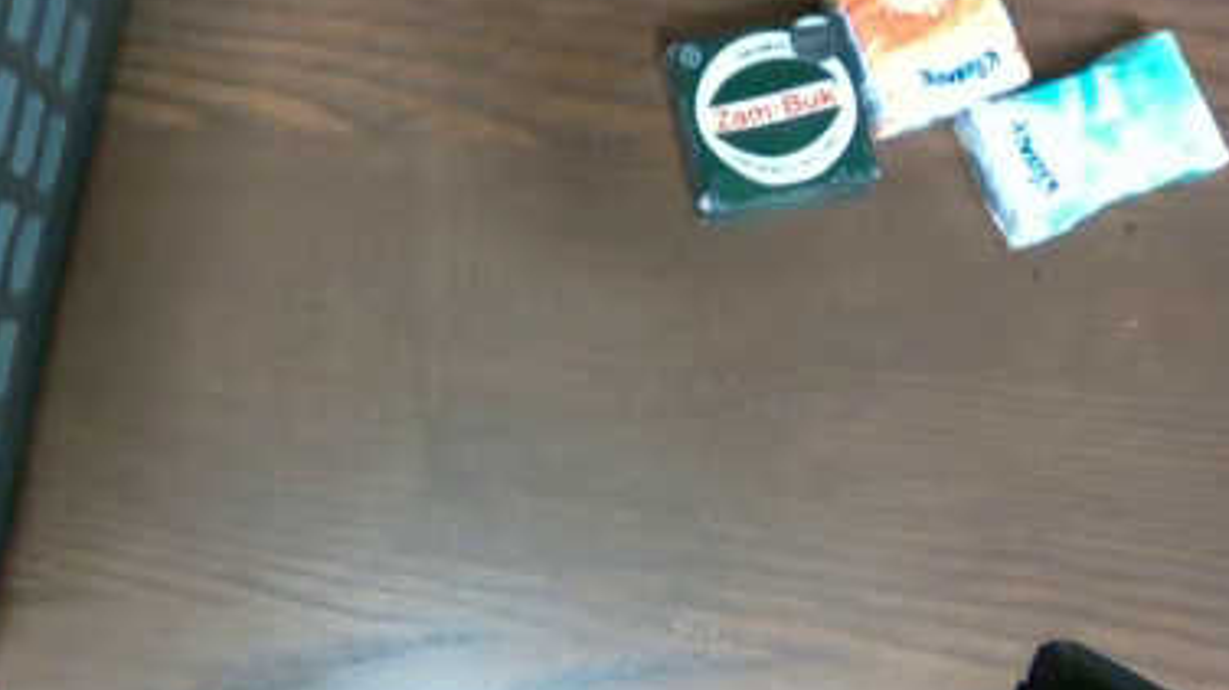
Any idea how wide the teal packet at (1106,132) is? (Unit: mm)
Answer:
44 millimetres.
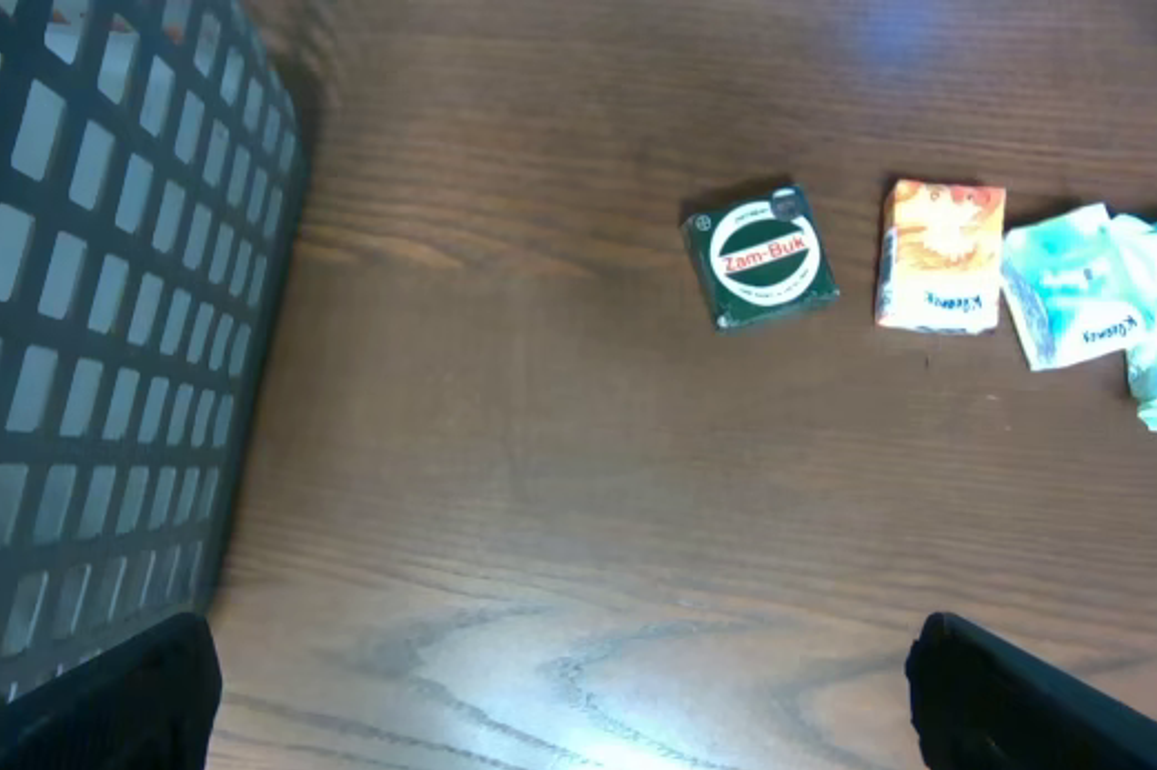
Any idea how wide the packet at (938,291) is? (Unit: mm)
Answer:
58 millimetres.
